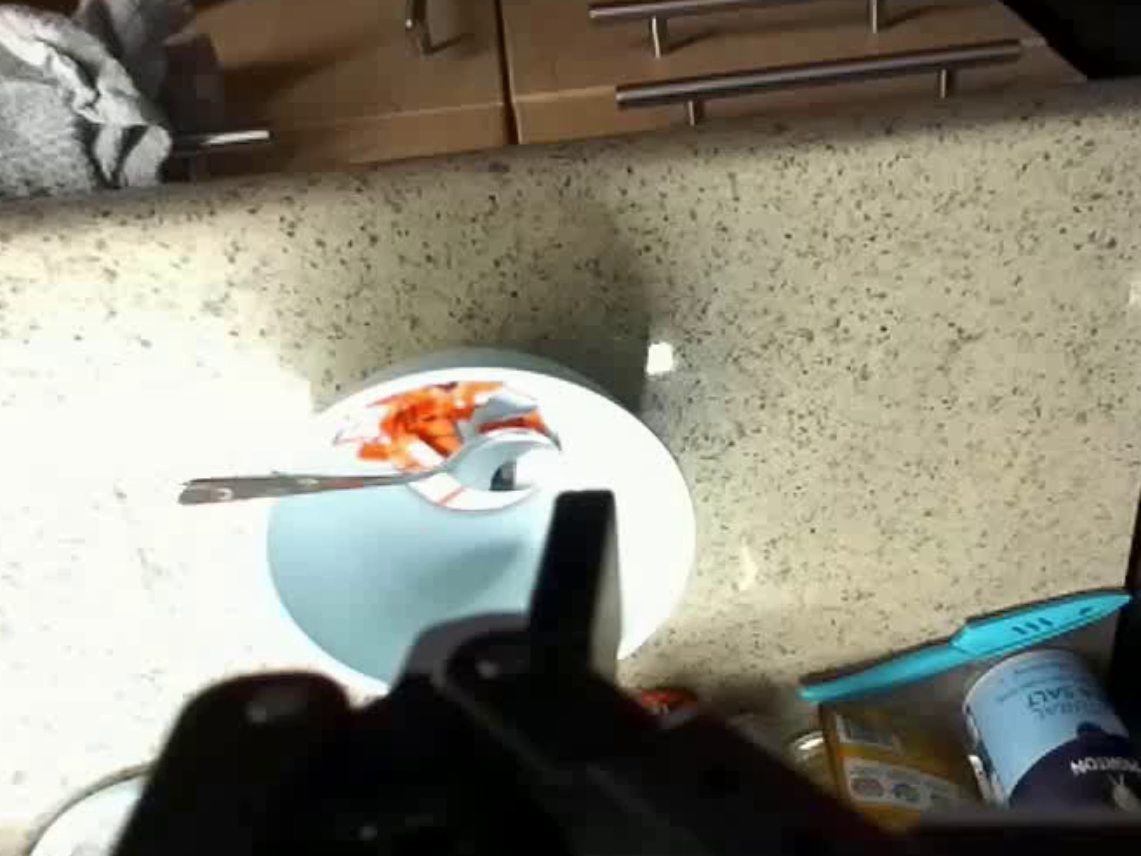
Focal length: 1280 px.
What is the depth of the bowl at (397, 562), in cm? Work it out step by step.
True span ≈ 17.9 cm
Edges: (266, 542), (684, 482)
Span in the image = √((684 − 266)² + (542 − 482)²) = 422 px
Distance from the camera = focal length × true span ÷ span in the image = 1280 × 17.9 ÷ 422 = 54.3 cm
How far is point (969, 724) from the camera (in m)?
0.758
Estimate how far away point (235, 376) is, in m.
0.558
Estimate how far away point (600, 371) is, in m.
0.591
